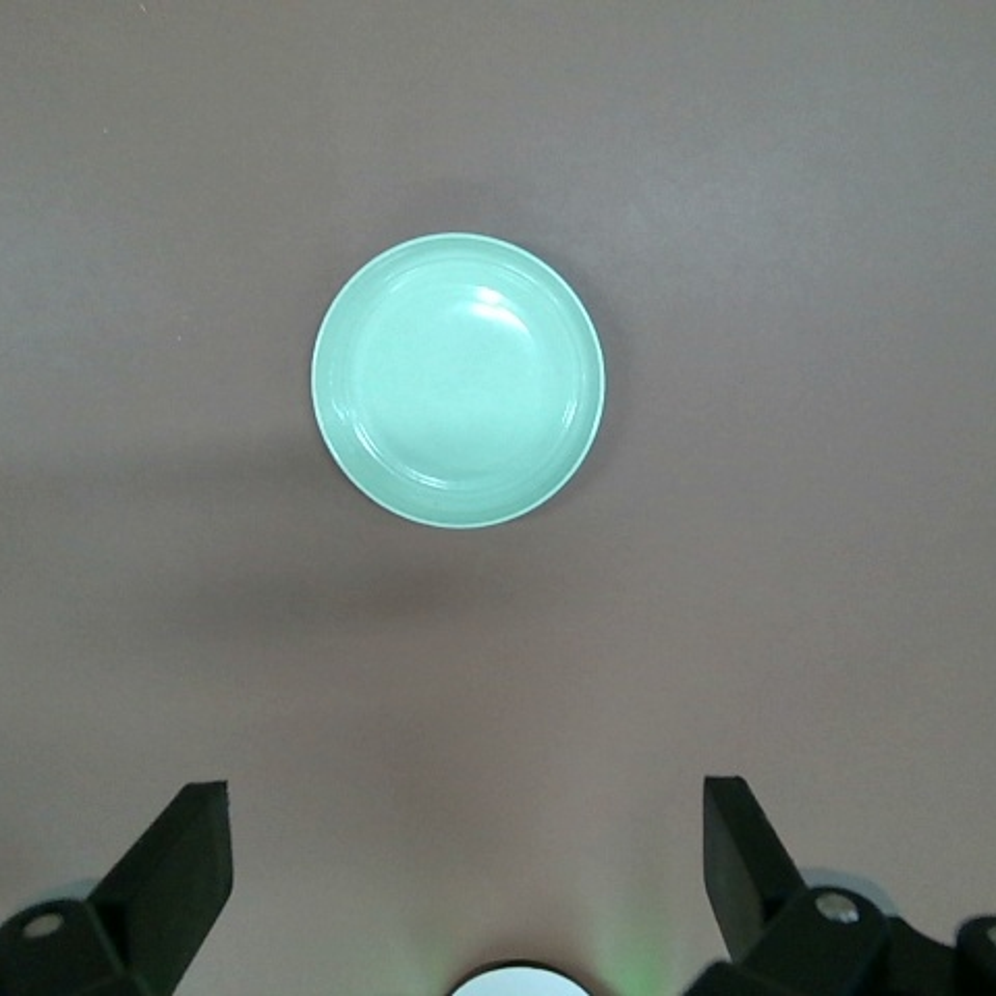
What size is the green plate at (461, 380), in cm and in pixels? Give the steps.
Actual size ≈ 19.8 cm
Edges: (458, 233), (458, 528)
Apparent size = 528 - 233 = 295 px
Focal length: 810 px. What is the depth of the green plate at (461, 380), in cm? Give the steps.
Distance from the camera = focal length × actual size / apparent size = 810 × 19.8 / 295 = 54.4 cm
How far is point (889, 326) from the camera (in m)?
0.55
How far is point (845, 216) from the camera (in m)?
0.54
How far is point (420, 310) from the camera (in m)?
0.55
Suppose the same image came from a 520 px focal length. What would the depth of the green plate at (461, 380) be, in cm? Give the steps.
Distance from the camera = focal length × actual size / apparent size = 520 × 19.8 / 295 = 34.9 cm
